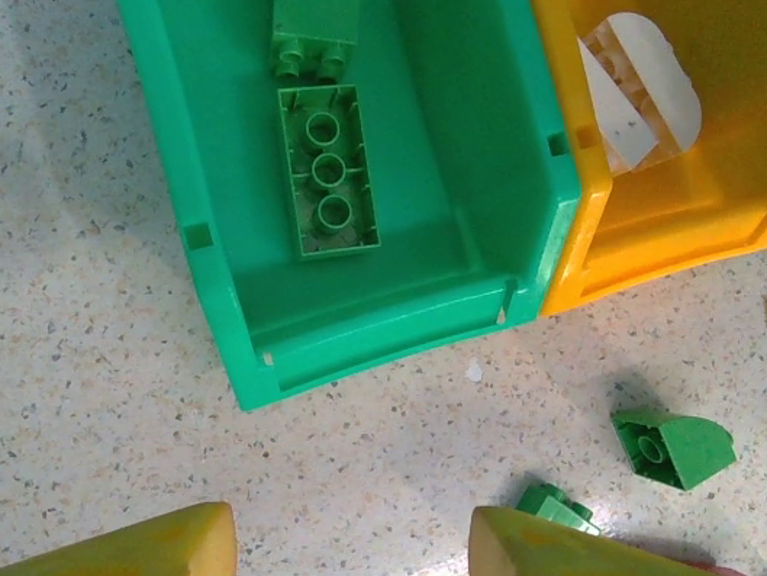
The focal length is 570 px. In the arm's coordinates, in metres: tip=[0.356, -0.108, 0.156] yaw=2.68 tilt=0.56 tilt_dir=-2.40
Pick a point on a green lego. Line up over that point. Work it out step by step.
Green lego: at (677, 451)
Spot straight below the gripper: (276, 428)
Error right in the image ≈ 0.164 m
Error up in the image ≈ -0.010 m
Image right, in the arm's axes = (cos(yaw), sin(yaw)) = (cos(2.68), sin(2.68)) = (-0.895, 0.445)
Image up, in the arm's axes = (-sin(yaw), cos(yaw)) = (-0.445, -0.895)
Move = error right × image right + error up × image up = 0.164 × (-0.895, 0.445) + (-0.010) × (-0.445, -0.895) = (-0.142, 0.082) m
New position = tip + move = (0.356, -0.108) + (-0.142, 0.082) = (0.214, -0.026) m
Length of the move = √((-0.142)² + 0.082²) = 0.164 m
Already lined up (within 0.02 m)? 0.164 ≥ 0.02, so no
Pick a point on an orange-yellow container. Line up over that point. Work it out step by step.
Orange-yellow container: at (738, 214)
Spot straight below the gripper: (276, 428)
Error right in the image ≈ 0.181 m
Error up in the image ≈ 0.087 m
Image right, in the arm's axes = (cos(yaw), sin(yaw)) = (cos(2.68), sin(2.68)) = (-0.895, 0.445)
Image up, in the arm's axes = (-sin(yaw), cos(yaw)) = (-0.445, -0.895)
Move = error right × image right + error up × image up = 0.181 × (-0.895, 0.445) + 0.087 × (-0.445, -0.895) = (-0.201, 0.003) m
New position = tip + move = (0.356, -0.108) + (-0.201, 0.003) = (0.155, -0.105) m
Length of the move = √((-0.201)² + 0.003²) = 0.201 m
Already lined up (within 0.02 m)? 0.201 ≥ 0.02, so no
